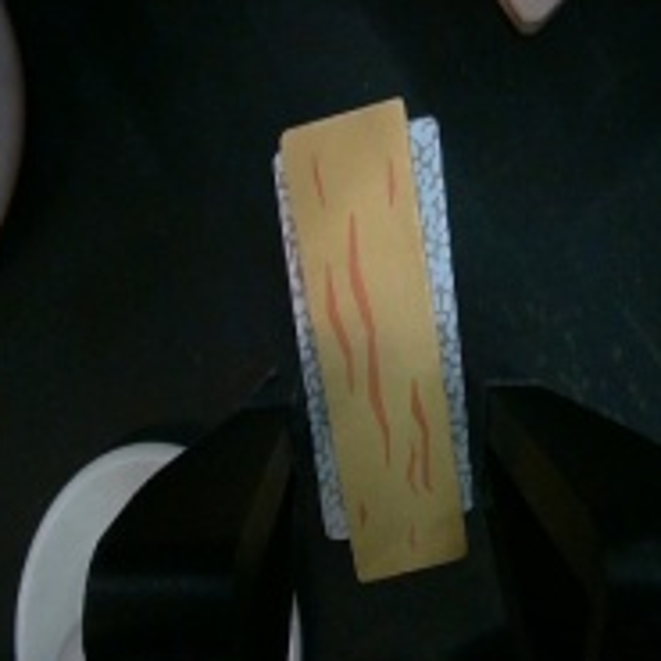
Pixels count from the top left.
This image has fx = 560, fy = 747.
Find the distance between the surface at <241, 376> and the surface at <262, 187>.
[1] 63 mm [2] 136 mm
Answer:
1
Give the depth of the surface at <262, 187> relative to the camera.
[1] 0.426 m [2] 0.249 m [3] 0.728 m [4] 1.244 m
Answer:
2
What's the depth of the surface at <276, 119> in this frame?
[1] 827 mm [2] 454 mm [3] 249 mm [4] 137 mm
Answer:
3
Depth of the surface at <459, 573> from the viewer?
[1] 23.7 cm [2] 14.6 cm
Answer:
1
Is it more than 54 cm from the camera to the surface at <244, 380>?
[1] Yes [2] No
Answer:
2
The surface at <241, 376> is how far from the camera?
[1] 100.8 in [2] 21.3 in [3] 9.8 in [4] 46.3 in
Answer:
3
